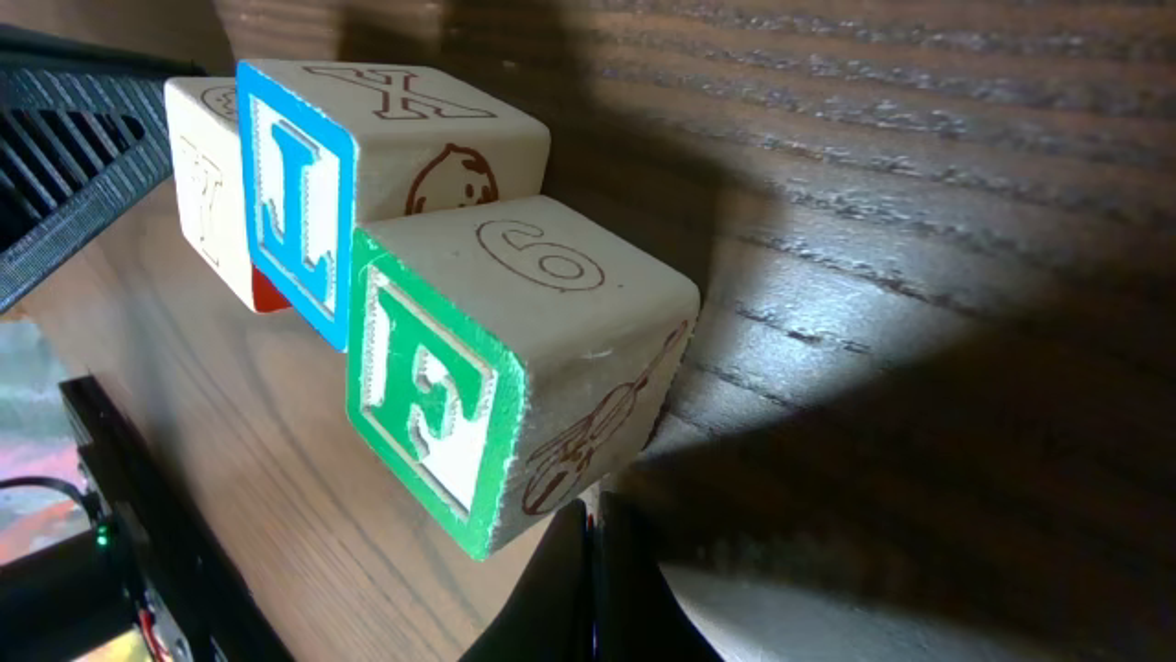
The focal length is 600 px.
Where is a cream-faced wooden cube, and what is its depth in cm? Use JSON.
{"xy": [524, 320], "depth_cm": 5.8}
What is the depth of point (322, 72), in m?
0.078
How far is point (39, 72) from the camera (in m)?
0.129
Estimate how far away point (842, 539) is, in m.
0.070
